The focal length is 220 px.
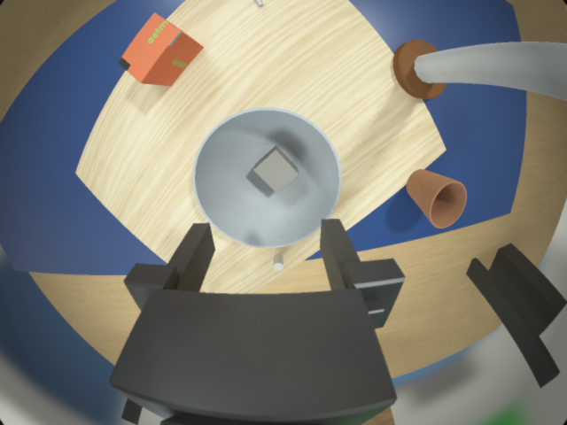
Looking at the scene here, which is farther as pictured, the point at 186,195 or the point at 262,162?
the point at 186,195

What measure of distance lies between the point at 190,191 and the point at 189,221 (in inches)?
2.14

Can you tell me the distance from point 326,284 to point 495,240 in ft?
6.265

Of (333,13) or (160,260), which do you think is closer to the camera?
(333,13)

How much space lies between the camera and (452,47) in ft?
0.659

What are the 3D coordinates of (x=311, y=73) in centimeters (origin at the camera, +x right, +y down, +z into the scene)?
(3.6, -17.9, 23.9)

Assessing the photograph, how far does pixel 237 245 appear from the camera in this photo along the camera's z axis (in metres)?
0.358

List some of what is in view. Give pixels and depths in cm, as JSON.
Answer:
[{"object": "cap", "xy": [278, 262], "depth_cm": 34.7}, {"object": "bowl", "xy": [248, 195], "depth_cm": 30.7}, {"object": "cup", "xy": [444, 202], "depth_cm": 27.5}, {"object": "box", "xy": [159, 52], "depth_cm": 15.6}, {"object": "block", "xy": [276, 169], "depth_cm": 26.0}]

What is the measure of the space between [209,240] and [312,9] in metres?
0.301

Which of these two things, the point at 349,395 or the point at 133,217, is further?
the point at 133,217

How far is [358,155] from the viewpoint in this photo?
0.291m

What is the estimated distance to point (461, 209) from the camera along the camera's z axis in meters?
0.243

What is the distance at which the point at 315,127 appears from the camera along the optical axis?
20.7 cm

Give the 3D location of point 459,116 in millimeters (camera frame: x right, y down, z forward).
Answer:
(293, -160, 255)

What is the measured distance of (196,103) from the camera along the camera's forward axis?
9.93 inches

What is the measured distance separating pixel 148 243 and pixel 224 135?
0.266 m

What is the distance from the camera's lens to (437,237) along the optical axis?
1433mm

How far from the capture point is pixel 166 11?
0.595ft
